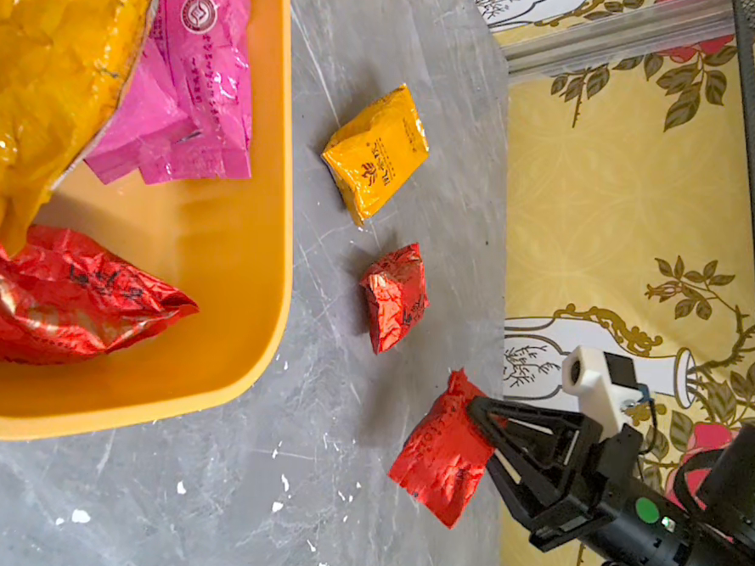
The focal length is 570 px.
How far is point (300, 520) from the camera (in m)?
0.362
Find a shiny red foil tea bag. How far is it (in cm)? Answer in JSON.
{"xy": [64, 305], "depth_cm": 18.5}
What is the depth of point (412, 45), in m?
0.542
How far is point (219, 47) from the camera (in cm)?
23.8
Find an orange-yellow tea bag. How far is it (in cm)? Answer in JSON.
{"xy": [59, 32], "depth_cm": 14.5}
